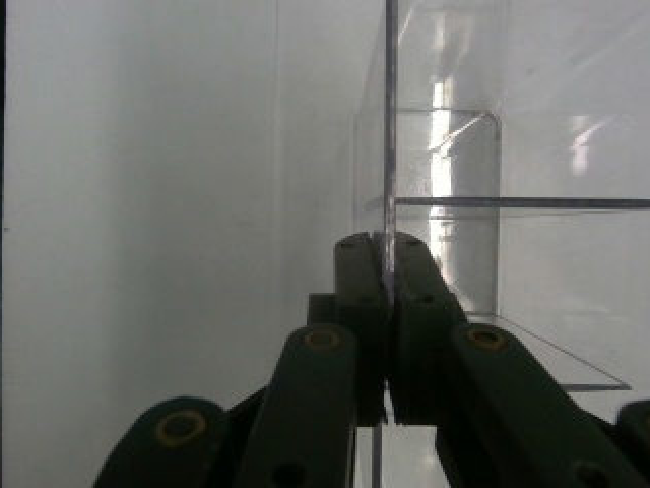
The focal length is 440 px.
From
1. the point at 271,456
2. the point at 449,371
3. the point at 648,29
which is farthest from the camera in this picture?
the point at 648,29

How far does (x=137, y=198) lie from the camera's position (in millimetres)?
180

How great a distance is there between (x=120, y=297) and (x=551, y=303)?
0.18 m

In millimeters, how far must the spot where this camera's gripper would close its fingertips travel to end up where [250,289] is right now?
81

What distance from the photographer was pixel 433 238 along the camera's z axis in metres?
0.18

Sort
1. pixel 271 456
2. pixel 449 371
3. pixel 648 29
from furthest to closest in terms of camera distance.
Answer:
pixel 648 29
pixel 449 371
pixel 271 456

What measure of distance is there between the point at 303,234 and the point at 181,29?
9.5 centimetres

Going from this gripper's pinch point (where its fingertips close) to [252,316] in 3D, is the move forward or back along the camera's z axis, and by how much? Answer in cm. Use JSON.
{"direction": "forward", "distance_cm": 6.9}

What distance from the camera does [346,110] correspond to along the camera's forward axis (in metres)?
0.18

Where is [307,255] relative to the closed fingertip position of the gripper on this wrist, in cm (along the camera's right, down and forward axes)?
(-1.9, -0.2, 6.7)

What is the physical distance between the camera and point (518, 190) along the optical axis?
175mm

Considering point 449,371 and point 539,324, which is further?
point 539,324

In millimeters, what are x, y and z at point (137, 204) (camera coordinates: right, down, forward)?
(-76, -16, 180)

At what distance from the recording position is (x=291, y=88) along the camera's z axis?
17.6 centimetres

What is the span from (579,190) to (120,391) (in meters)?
0.21

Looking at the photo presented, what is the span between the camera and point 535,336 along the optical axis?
18.5 centimetres

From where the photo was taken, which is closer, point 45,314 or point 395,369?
point 395,369

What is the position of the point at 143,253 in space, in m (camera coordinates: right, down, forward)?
(-0.074, 0.004, 0.181)

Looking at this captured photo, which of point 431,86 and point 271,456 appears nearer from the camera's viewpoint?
point 271,456

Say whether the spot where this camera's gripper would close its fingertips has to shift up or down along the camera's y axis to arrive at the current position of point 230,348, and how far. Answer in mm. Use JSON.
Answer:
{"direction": "down", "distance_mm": 37}

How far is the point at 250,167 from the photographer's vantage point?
0.18m

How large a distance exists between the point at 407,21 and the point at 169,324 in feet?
0.51

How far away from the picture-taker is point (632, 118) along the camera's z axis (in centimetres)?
17.6

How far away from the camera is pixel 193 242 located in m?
0.18

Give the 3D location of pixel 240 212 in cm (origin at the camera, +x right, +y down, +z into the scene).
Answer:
(-3.4, -1.3, 17.9)

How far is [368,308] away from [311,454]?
3.3 centimetres

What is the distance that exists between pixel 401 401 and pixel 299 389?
1.00 inches
